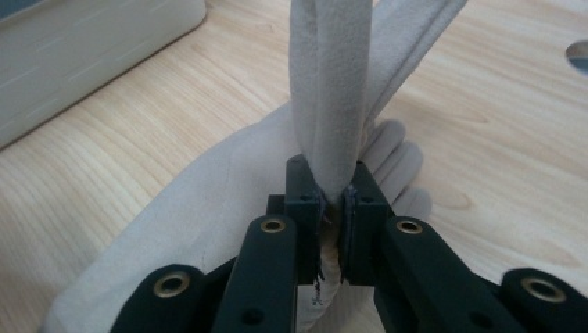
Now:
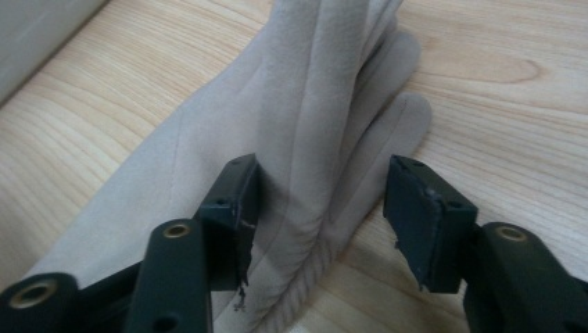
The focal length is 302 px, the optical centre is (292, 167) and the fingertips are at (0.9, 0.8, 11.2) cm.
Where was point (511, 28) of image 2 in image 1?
[456, 166]
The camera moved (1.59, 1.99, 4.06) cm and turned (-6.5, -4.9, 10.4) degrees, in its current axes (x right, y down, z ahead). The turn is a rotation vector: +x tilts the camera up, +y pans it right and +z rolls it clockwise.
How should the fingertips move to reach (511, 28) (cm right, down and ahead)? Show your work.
In image 1: (456, 166)
Lens distortion: small
Without the rotation = (456, 166) rotated by (6.5, 4.9, -10.4) degrees = (487, 97)
Shift in y = 97 − 28 = 69 px
Pixels from centre = 97 − 167 = -70 px
Depth = (focal length × move down − pixels from centre × move ahead) ÷ shift = (302 × 1.99 − (-70) × 4.06) ÷ 69 = (600.98 − (-284.2)) ÷ 69 = 885.18 ÷ 69 = 12.8 cm
Right of the camera ≈ 9.4 cm
Down from the camera ≈ -6.0 cm
Offset = (right, down, depth) − fingertips = (9.4, -6.0, 12.8) − (0.9, 0.8, 11.2) = (8.5, -6.8, 1.6) cm
Would the fingertips close on that exact spot? no
